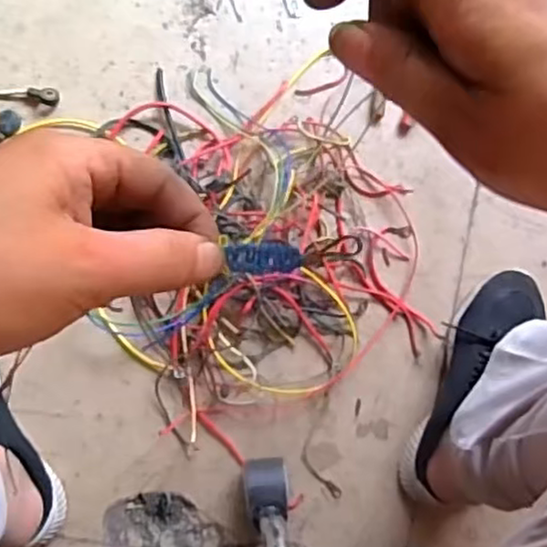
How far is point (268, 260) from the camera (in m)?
0.262
